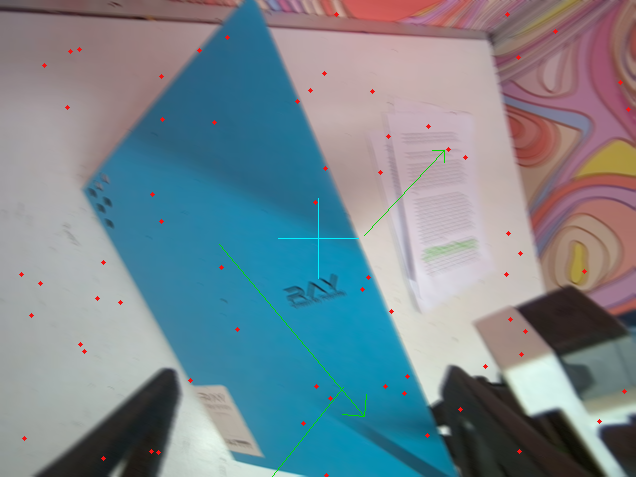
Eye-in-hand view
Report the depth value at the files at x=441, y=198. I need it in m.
about 0.498m
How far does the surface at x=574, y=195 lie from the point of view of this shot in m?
about 0.601m
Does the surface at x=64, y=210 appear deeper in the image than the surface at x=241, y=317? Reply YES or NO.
YES
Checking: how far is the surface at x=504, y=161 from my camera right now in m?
about 0.598m
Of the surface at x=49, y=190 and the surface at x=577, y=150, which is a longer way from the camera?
the surface at x=577, y=150
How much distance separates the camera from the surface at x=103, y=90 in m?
about 0.268m
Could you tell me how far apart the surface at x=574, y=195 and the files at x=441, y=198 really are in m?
about 0.343m
